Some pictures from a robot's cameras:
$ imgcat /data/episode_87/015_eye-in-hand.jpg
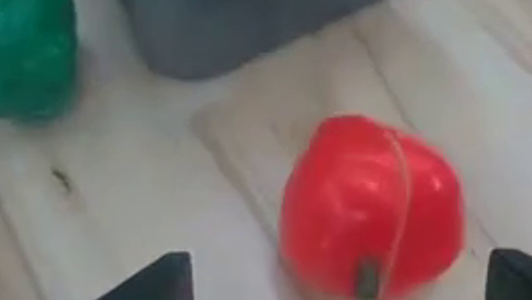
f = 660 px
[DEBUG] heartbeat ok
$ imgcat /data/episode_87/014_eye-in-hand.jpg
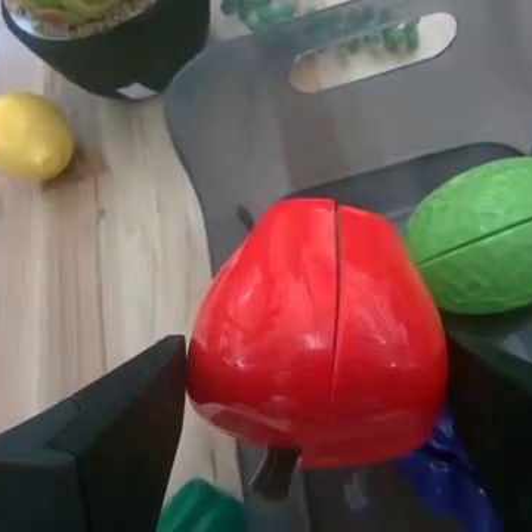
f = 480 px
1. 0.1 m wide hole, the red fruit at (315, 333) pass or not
Yes.
